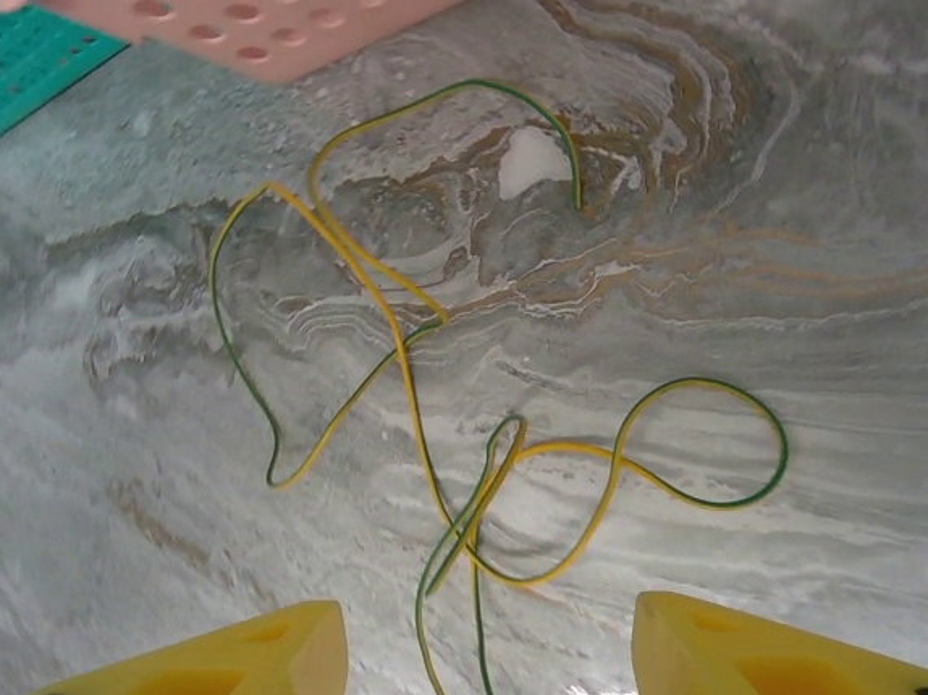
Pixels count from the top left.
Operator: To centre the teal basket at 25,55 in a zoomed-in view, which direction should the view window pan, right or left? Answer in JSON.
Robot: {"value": "left"}
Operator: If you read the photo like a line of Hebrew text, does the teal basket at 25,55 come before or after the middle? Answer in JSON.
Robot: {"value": "after"}
